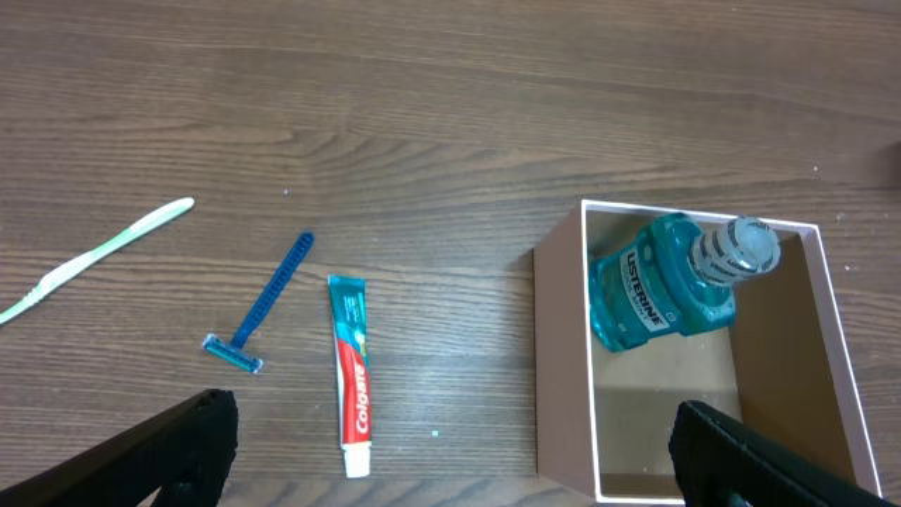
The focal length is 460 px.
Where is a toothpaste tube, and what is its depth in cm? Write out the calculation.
Position in the image: (345, 288)
Endpoints: (346, 277), (357, 476)
Apparent span = √((357 - 346)² + (476 - 277)²) = 199 px
Actual span ≈ 14.4 cm
Distance = focal length × actual span / apparent span = 460 × 14.4 / 199 = 33.3 cm
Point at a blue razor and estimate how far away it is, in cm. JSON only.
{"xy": [223, 349], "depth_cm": 33.4}
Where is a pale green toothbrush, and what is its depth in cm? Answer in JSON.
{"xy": [171, 211], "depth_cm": 36.2}
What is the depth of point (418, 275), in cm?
38.1
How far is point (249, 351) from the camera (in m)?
0.342
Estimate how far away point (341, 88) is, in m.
0.426
